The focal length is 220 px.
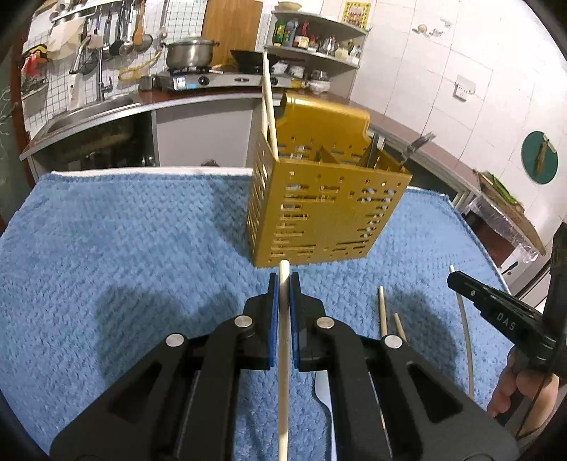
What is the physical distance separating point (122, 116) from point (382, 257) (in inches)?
35.82

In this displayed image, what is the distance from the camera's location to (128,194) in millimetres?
270

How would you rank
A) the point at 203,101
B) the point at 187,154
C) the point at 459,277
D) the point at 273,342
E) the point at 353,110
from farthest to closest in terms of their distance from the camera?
the point at 187,154, the point at 203,101, the point at 353,110, the point at 459,277, the point at 273,342

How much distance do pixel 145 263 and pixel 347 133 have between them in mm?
268

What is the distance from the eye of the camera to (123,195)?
0.874ft

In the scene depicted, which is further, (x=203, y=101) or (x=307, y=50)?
(x=307, y=50)

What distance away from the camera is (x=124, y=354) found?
0.130 metres

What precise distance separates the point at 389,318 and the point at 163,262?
0.852 ft

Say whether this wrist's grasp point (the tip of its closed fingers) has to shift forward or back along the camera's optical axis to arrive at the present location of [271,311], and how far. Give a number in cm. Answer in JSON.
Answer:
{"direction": "back", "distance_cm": 4.8}

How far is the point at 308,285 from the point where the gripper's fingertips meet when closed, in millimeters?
108

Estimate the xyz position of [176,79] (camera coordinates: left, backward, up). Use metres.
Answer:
(0.449, -0.689, 0.614)

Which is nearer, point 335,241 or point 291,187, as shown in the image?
point 291,187

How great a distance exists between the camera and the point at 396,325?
0.685 feet

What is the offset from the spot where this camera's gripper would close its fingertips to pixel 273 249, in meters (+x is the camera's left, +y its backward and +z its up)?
(0.010, -0.089, 0.012)

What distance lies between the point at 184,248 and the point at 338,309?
182mm

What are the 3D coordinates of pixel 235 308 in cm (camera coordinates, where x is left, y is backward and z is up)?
(4.5, -19.4, -7.8)

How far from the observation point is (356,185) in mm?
185

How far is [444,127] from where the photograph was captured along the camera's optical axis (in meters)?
1.071

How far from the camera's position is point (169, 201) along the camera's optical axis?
0.916ft

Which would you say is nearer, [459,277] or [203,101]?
[459,277]

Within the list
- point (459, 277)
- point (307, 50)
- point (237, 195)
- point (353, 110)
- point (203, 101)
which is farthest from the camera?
point (307, 50)

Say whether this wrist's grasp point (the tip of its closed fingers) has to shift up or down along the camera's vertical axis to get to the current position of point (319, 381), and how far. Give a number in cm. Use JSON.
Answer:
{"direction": "down", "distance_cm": 9.9}

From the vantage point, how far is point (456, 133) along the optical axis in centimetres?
102.0

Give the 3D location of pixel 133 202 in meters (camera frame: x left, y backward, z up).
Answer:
(0.216, -0.262, 0.034)

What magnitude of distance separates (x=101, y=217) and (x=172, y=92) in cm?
87.0

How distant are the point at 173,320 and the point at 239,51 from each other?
1312mm

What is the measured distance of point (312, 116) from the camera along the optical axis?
203 millimetres
